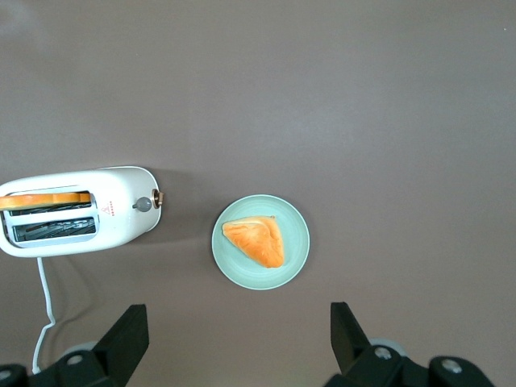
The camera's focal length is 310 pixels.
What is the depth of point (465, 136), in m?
0.65
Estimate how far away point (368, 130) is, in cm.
63.9
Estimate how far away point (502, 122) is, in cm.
64.4
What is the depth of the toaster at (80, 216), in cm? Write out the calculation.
Actual size ~ 12.7 cm
Edges: (76, 172), (85, 252)
Apparent size = sqrt((85 - 76)**2 + (252 - 172)**2) = 81 px
Distance from the camera = focal length * actual size / apparent size = 310 * 12.7 / 81 = 48.6 cm
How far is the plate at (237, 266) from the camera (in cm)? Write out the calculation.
Actual size ~ 20.0 cm
Edges: (212, 242), (309, 242)
Apparent size = 309 - 212 = 97 px
Distance from the camera = focal length * actual size / apparent size = 310 * 20.0 / 97 = 63.9 cm
